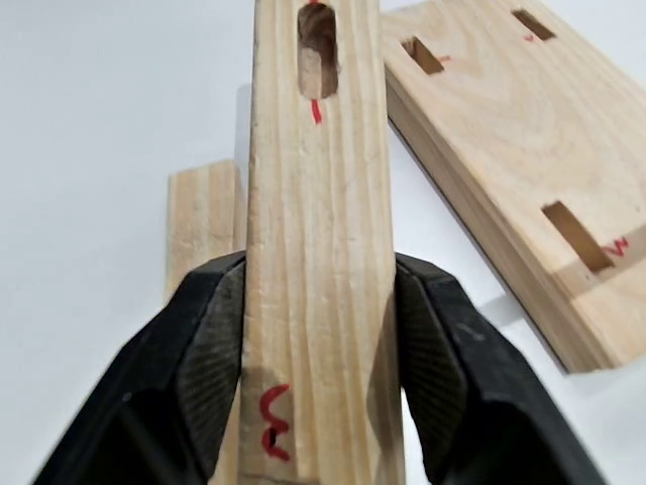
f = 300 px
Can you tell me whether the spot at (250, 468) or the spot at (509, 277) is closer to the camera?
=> The spot at (250, 468).
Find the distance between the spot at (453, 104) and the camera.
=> ~18.5 cm.
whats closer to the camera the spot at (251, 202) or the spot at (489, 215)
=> The spot at (251, 202).
